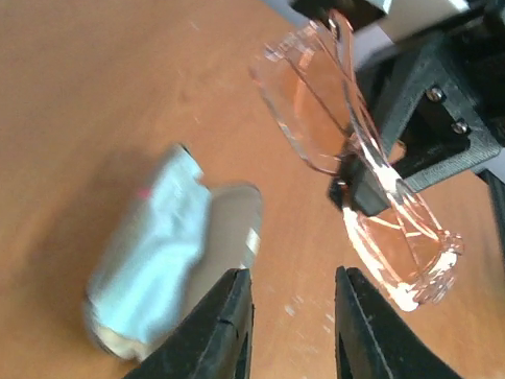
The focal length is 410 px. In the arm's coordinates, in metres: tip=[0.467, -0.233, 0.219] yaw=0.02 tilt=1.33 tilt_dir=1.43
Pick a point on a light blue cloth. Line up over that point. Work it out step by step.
Light blue cloth: pixel (137, 286)
Going straight down, the gripper lands: below the image
Error right in the image: about -0.002 m
Error up in the image: about 0.089 m
Image right, in the arm's axes = (cos(yaw), sin(yaw)) = (cos(0.02), sin(0.02)) = (1.000, 0.020)
Image up, in the arm's axes = (-sin(yaw), cos(yaw)) = (-0.020, 1.000)
Move = error right * image right + error up * image up = -0.002 * (1.000, 0.020) + 0.089 * (-0.020, 1.000) = (-0.004, 0.089) m
Target = tip + move = (0.467, -0.233) + (-0.004, 0.089) = (0.463, -0.144) m
Length of the move = sqrt((-0.004)^2 + 0.089^2) = 0.089 m
Lined up before the move (within 0.02 m)? 0.089 >= 0.02, so no
